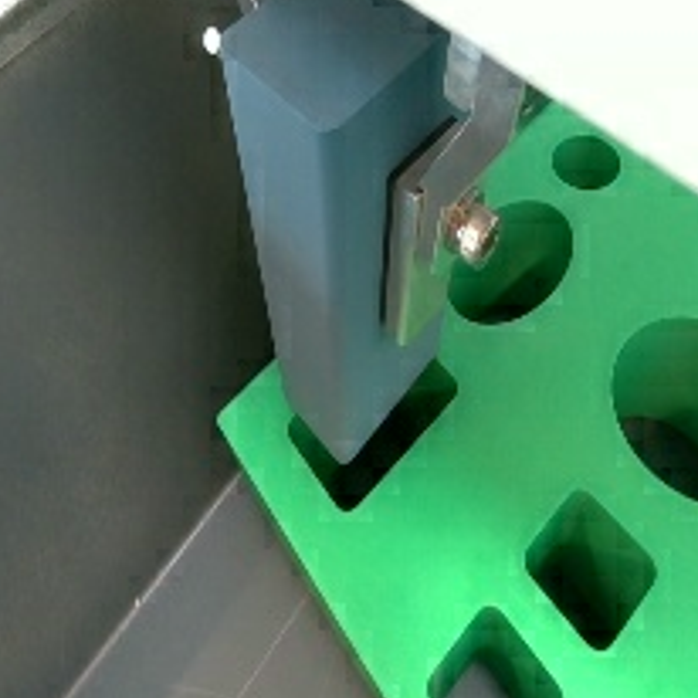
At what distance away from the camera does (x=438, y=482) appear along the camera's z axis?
166 mm

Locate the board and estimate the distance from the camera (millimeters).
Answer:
[455,570], 153 millimeters

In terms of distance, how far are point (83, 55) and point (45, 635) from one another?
15.2 cm

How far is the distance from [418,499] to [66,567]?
130 mm

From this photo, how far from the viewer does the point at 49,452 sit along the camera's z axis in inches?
6.97

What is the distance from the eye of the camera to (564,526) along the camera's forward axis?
0.168 metres

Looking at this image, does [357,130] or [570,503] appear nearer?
[357,130]

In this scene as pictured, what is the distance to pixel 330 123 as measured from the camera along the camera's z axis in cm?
9.7

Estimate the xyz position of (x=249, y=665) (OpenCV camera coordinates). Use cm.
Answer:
(-3.8, 8.9, 19.6)

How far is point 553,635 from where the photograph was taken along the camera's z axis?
5.59 inches

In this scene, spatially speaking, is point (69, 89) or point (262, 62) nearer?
point (262, 62)

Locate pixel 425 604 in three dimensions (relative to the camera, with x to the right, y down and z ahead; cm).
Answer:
(2.2, 5.5, 15.0)

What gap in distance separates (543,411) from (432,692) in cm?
7.4

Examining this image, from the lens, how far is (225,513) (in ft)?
0.740

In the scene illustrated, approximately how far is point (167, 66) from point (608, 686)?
0.634 feet

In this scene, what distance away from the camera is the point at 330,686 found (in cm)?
18.9

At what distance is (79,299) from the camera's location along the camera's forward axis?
17.5 centimetres

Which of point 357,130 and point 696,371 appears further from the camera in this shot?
point 696,371
